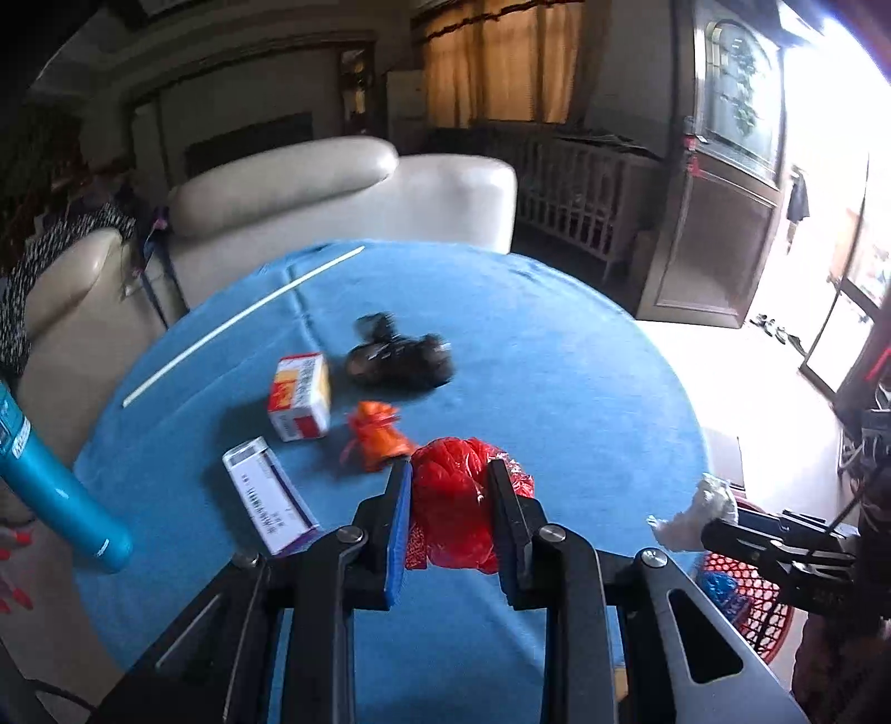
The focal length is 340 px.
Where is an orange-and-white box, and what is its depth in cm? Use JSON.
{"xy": [300, 395], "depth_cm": 30.2}
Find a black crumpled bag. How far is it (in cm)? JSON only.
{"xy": [398, 359], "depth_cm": 34.7}
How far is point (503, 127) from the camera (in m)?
1.873
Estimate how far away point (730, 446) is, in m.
0.957
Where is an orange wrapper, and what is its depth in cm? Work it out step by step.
Location: (376, 440)
Edge pixels: (353, 433), (413, 443)
Span in the image = √((413 − 353)² + (443 − 433)²) = 61 px
True span ≈ 5.6 cm
Depth = focal length × true span / span in the image = 340 × 5.6 / 61 = 31.2 cm
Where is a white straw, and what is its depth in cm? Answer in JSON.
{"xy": [232, 321], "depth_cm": 49.5}
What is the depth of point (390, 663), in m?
0.174
